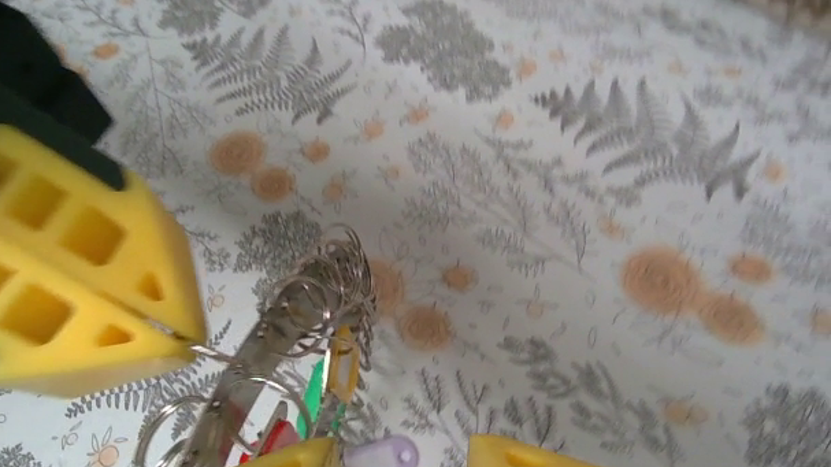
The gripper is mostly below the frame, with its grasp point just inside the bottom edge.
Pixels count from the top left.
1. Sideways distance, fingertips to the purple tag seen at [382, 455]?
Left 0.7 cm
2. how far ahead of the gripper tips is the purple tag seen at [382, 455] along its axis
A) 29.9 cm
B) 13.6 cm
C) 6.2 cm
B)
